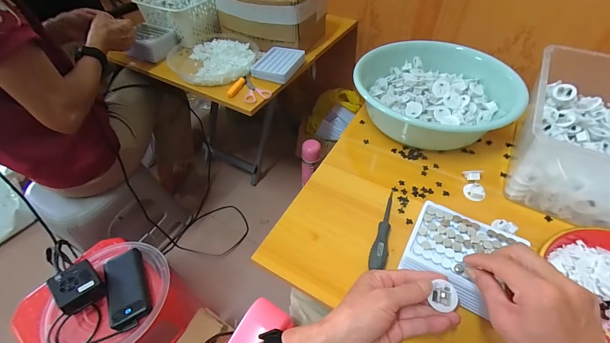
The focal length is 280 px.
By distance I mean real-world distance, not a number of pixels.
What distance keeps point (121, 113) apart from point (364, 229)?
70.9cm

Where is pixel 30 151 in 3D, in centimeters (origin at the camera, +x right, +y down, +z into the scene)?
(-61.6, -4.4, 63.0)

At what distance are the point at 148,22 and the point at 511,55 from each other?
1034mm

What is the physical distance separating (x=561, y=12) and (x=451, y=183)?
56.4 centimetres

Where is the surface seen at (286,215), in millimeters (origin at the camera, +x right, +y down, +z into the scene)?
(-29, 69, 447)

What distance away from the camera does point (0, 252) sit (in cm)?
93.1

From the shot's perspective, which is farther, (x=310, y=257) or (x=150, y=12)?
(x=150, y=12)

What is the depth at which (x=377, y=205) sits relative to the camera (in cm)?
45.7

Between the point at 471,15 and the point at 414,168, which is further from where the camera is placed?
the point at 471,15

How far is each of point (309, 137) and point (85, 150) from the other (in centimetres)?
72.2

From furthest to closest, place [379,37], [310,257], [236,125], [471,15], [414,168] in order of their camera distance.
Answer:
[236,125], [379,37], [471,15], [414,168], [310,257]

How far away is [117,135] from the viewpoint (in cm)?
68.6

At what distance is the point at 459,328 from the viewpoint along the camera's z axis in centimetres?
34.3

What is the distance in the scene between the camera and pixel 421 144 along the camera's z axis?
55.9cm

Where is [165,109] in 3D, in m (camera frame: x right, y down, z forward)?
(-0.442, -0.197, 0.893)

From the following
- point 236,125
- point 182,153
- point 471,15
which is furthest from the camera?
point 236,125

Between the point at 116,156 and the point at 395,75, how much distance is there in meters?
0.677

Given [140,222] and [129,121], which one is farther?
[140,222]

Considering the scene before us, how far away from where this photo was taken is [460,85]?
0.570 m

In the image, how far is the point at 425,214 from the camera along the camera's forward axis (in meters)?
0.387

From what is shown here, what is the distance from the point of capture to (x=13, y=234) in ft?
3.103

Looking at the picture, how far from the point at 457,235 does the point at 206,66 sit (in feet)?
2.331

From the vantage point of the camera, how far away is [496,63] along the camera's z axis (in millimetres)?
534
